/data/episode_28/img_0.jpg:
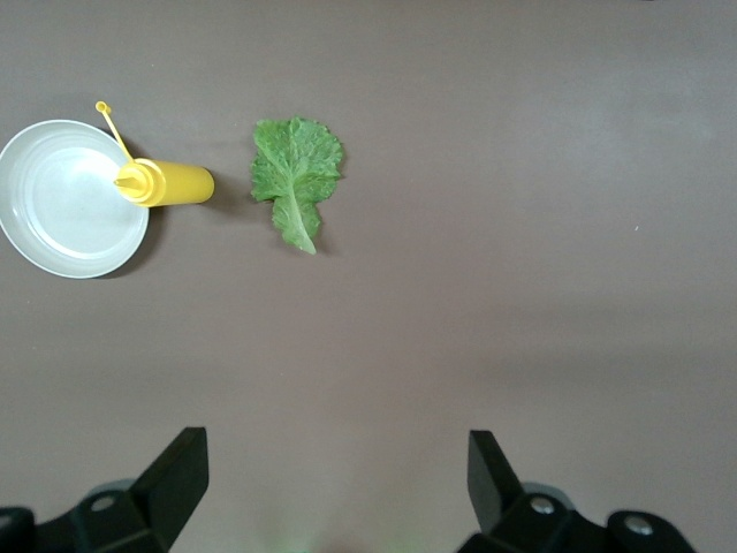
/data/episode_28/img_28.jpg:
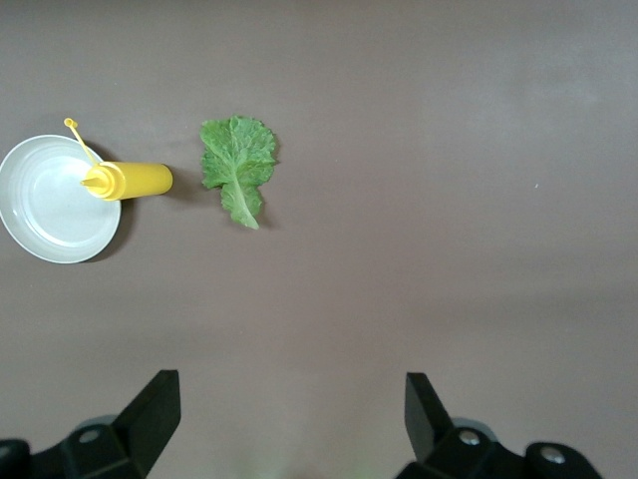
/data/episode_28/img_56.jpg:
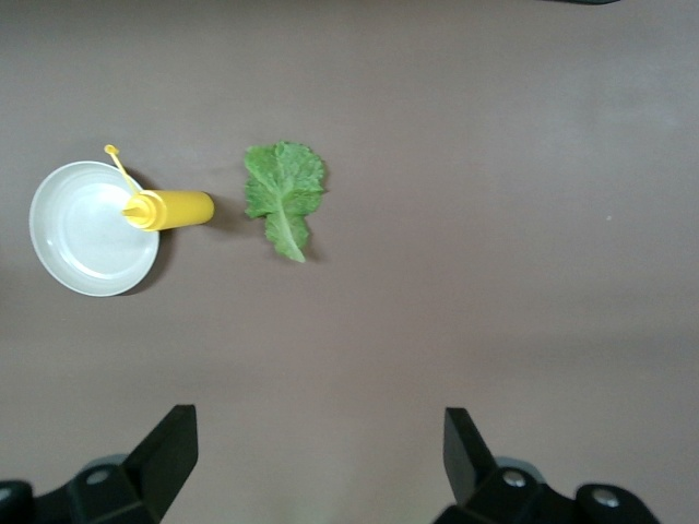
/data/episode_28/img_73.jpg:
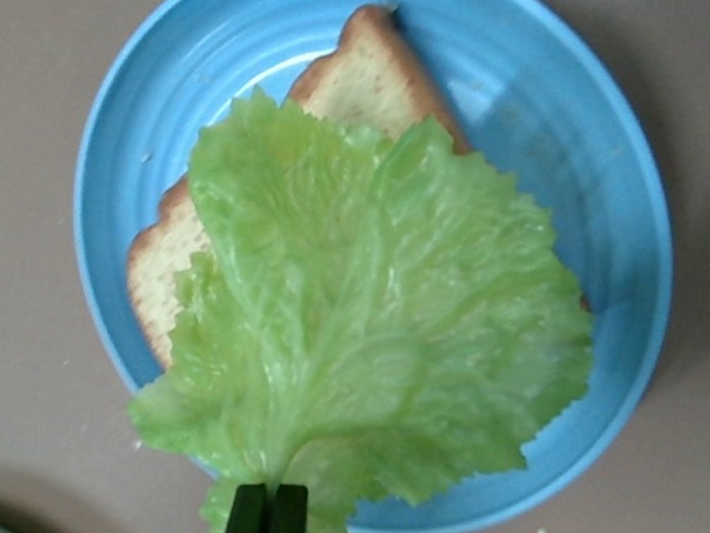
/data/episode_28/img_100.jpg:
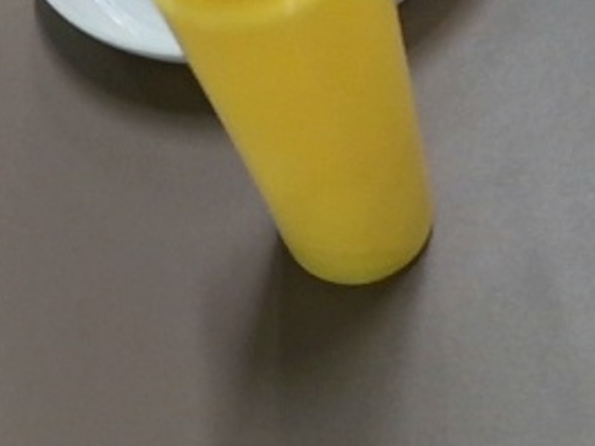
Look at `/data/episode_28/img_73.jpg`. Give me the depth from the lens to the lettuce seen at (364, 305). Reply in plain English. Along the camera's viewing axis, the lettuce seen at (364, 305) is 161 mm out.
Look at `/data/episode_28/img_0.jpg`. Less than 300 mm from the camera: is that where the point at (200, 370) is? No
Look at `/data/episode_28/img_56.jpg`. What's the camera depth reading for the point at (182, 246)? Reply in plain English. As far as I can tell, the point at (182, 246) is 630 mm from the camera.
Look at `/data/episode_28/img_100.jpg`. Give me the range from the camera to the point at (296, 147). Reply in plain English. The distance between the camera and the point at (296, 147) comes out to 200 mm.
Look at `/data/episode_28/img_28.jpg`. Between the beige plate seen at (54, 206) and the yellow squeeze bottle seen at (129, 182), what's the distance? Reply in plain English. In the real scene, the beige plate seen at (54, 206) and the yellow squeeze bottle seen at (129, 182) are separated by 233 mm, point to point.
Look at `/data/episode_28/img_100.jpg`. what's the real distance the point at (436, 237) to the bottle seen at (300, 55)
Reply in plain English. The distance of the point at (436, 237) from the bottle seen at (300, 55) is about 125 mm.
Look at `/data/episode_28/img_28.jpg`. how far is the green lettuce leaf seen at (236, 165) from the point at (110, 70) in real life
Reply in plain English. The vector from the point at (110, 70) to the green lettuce leaf seen at (236, 165) has a length of 243 mm.
